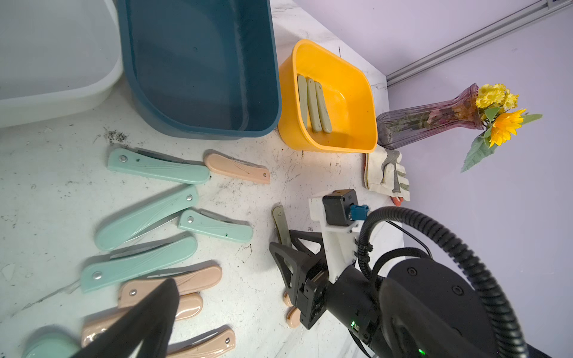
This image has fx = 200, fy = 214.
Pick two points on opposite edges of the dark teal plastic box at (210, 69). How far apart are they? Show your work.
Real size ≈ 16.8 cm
Opposite edges: (124, 69), (277, 69)
Size in the image = 277 - 124 = 153 px
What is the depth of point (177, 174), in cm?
22.5
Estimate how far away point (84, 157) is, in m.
0.18
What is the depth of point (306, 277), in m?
0.23
